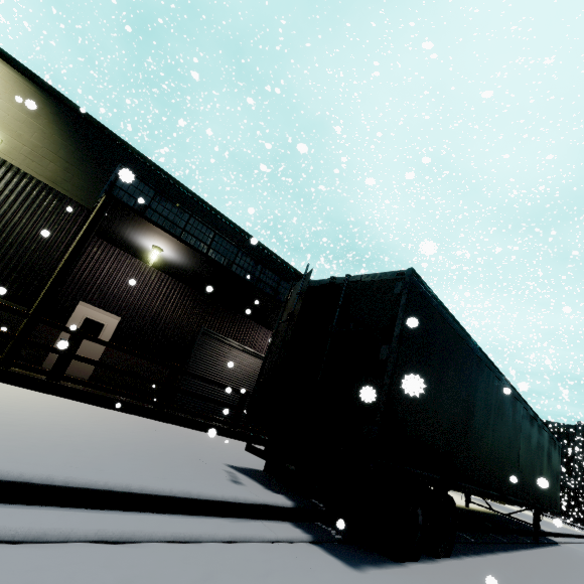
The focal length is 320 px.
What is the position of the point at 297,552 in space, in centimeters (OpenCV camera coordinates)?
(6, 285, 344)

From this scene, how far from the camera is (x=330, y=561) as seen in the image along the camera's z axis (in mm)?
3469

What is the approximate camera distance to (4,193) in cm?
916

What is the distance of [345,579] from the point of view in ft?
10.4

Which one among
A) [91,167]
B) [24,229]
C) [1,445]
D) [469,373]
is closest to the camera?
[1,445]

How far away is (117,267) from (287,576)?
1247cm

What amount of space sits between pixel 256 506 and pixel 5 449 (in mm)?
2638

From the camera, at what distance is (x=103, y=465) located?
3378 millimetres

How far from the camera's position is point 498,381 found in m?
7.73

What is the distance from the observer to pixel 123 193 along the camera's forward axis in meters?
11.3

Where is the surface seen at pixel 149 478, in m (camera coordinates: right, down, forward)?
(-1.47, 1.93, 3.29)

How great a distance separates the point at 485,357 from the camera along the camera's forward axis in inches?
285

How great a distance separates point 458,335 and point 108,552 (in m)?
5.95

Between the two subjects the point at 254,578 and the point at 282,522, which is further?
the point at 282,522

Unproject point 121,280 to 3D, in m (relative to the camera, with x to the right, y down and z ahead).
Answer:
(-6.67, -0.43, 12.77)

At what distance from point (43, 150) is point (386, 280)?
35.5 feet

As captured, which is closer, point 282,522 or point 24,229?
point 282,522

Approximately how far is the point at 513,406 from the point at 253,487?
25.3ft

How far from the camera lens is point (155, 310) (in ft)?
44.4

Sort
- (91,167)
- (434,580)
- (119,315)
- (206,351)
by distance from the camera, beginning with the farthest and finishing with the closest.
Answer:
(206,351), (119,315), (91,167), (434,580)

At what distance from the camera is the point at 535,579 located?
5676 mm

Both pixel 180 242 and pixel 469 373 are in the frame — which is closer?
pixel 469 373

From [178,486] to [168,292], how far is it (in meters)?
11.6
